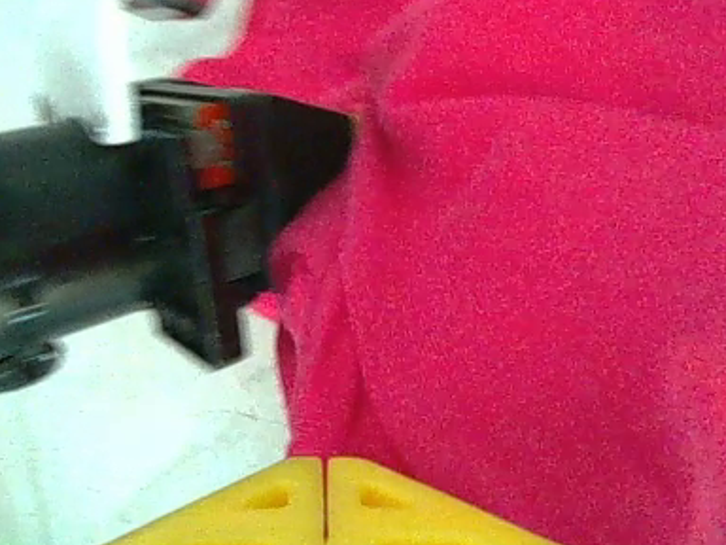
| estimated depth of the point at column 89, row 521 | 46.4cm |
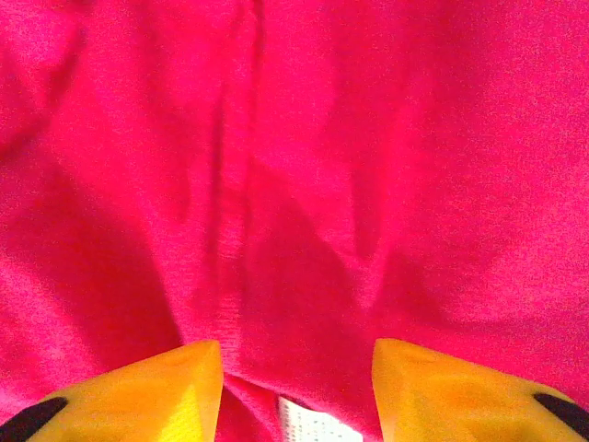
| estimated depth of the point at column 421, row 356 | 7.8cm |
